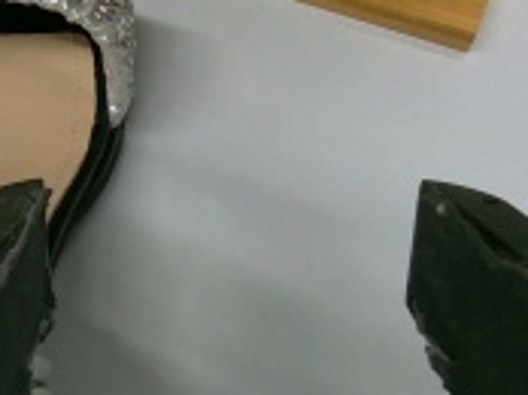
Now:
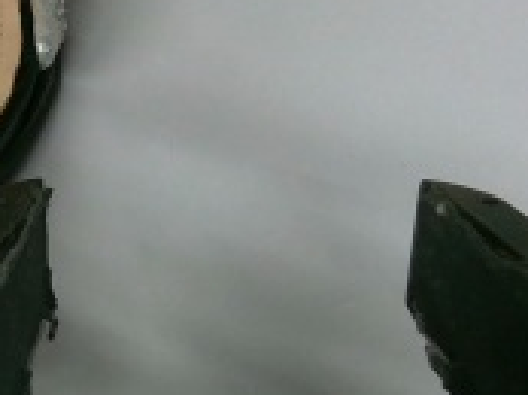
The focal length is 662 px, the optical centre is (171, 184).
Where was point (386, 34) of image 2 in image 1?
[407, 113]
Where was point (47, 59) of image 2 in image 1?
[116, 119]
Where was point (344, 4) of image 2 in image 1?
[371, 84]
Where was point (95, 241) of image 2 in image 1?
[153, 279]
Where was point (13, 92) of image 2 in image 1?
[89, 148]
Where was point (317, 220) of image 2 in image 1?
[344, 271]
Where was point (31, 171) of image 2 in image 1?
[97, 215]
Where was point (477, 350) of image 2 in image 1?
on the gripper
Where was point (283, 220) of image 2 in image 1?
[316, 269]
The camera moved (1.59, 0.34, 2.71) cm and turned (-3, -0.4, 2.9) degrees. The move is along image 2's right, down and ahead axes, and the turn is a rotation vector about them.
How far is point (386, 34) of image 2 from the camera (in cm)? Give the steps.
In image 1: (407, 113)
Lens distortion: small
Without the rotation = (407, 113) rotated by (3, 0.4, -2.9) degrees = (409, 65)
Shift in y = 65 - 34 = 31 px
Pixels from centre = 65 - 184 = -119 px
Depth = (focal length * move down - pixels from centre * move ahead) / shift = (662 * 0.34 - (-119) * 2.71) / 31 = (225.08 - (-322.49)) / 31 = 547.57 / 31 = 17.7 cm
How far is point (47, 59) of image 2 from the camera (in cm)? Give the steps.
In image 1: (116, 119)
Lens distortion: small
Without the rotation = (116, 119) rotated by (3, 0.4, -2.9) degrees = (116, 87)
Shift in x = 116 - 47 = 69 px
Pixels from centre = 116 - 171 = -55 px
Depth = (focal length * move right - pixels from centre * move ahead) / shift = (662 * 1.59 - (-55) * 2.71) / 69 = (1052.58 - (-149.05)) / 69 = 1201.63 / 69 = 17.4 cm
